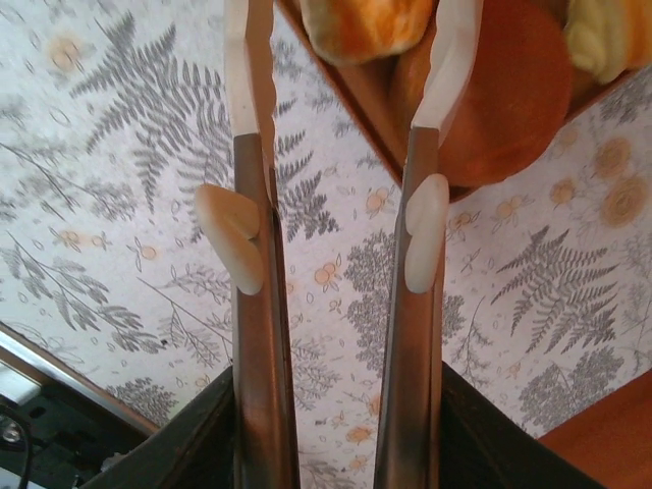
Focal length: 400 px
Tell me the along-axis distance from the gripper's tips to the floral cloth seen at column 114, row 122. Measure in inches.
around 5.4 in
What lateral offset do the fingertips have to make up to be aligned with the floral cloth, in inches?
4.4 in left
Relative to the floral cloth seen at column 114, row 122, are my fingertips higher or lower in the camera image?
lower
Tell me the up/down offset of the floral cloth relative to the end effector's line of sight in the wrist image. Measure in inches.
1.5 in up
